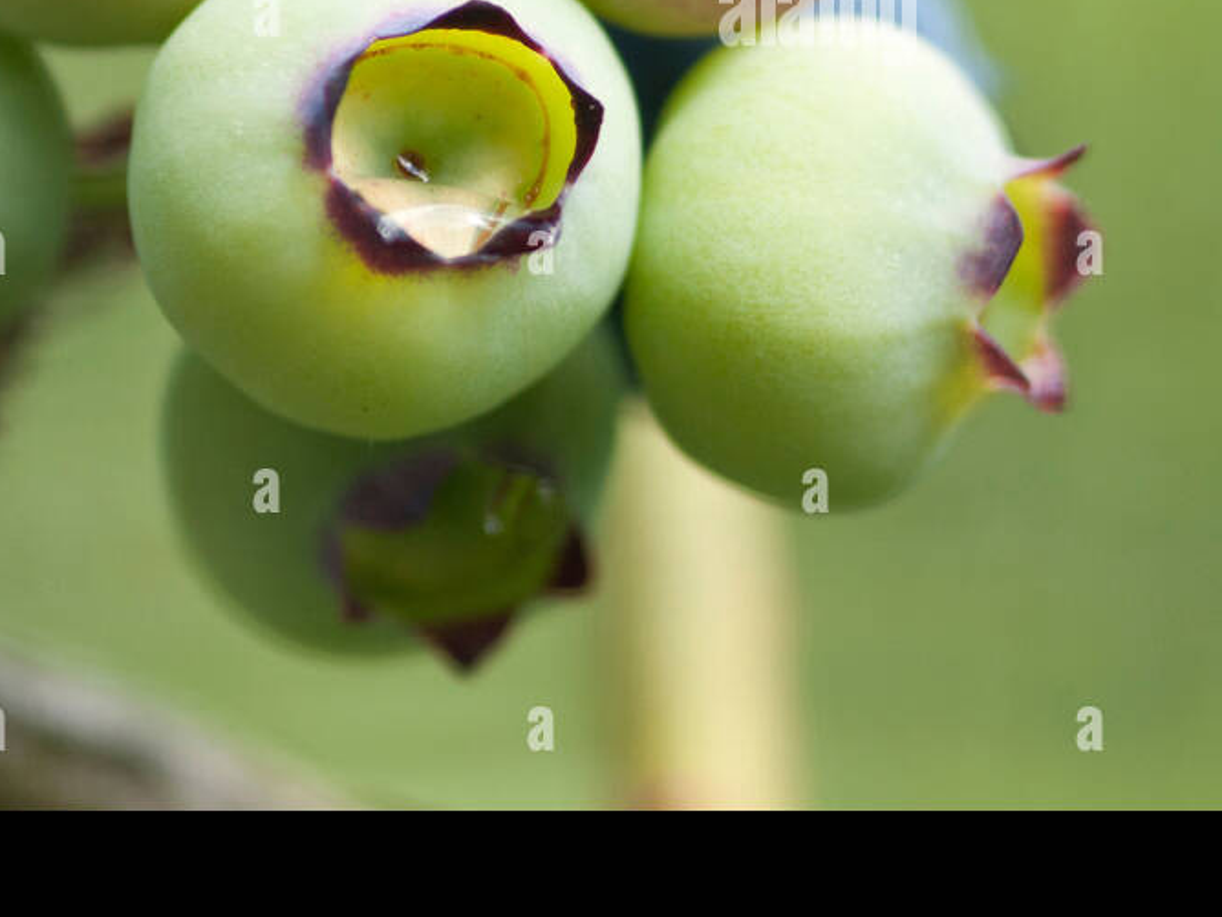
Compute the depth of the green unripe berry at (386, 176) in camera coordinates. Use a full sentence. The green unripe berry at (386, 176) is at a depth of 7.1 centimeters.
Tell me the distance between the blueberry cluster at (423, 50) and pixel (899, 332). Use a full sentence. Between the blueberry cluster at (423, 50) and pixel (899, 332), the distance is 1.3 centimeters.
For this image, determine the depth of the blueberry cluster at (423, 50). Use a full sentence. Relative to the camera, the blueberry cluster at (423, 50) sits at a depth of 7.0 centimeters.
